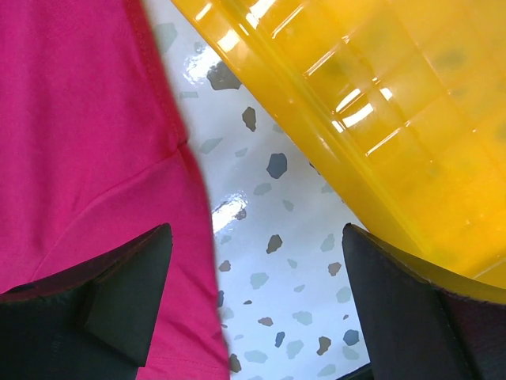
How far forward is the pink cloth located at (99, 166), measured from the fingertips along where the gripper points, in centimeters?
5.2 centimeters
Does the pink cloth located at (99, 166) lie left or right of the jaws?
left
